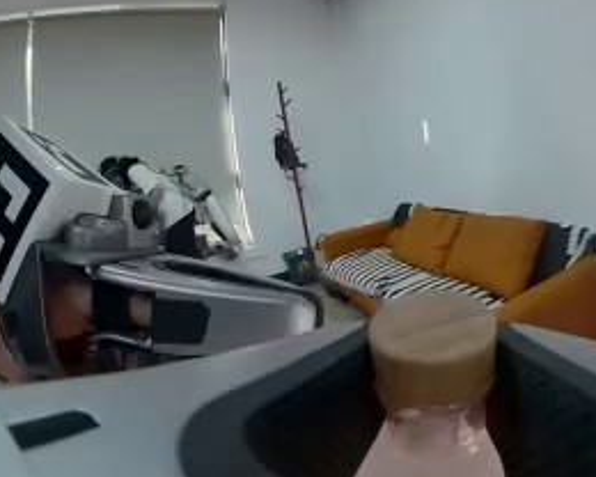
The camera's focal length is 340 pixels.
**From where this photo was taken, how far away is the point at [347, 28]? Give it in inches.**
107.3 in

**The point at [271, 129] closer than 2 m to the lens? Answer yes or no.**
no

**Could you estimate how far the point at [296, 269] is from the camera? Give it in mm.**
3131 mm

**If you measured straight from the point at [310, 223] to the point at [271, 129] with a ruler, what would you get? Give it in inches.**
35.4 in

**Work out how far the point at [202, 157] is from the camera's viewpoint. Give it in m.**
3.110 m

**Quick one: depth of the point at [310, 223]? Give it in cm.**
320.9 cm

